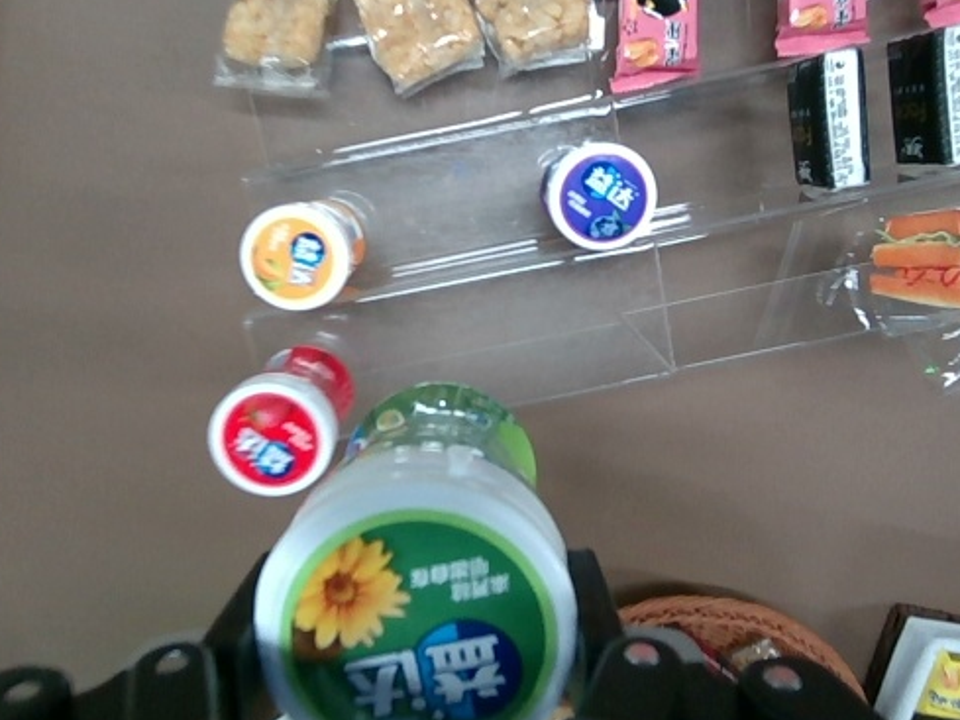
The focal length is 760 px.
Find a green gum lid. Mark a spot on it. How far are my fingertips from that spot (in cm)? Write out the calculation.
Where the fingertips would meet: pixel (434, 578), depth ≈ 15.5 cm
Green gum lid: pixel (425, 617), depth ≈ 12.5 cm
Ahead = object depth - fingertip depth = 12.5 - 15.5 = -3.0 cm
Right of the fingertips ≈ 0.0 cm
Down from the fingertips ≈ -0.4 cm
Total distance = √(ahead² + right² + down²) = √((-3.0)² + 0.0² + (-0.4)²) = 3.0 cm
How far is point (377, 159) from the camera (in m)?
0.55
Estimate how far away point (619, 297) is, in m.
0.57
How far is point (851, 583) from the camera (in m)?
0.61
